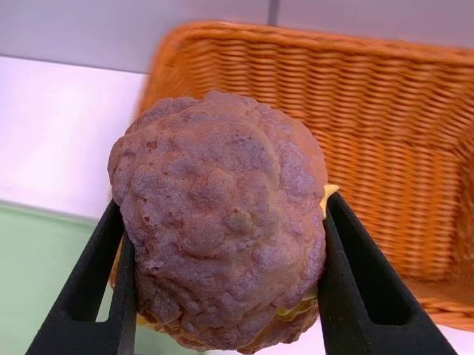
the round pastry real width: 5.0cm
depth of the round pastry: 9.8cm
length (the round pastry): 7.3cm
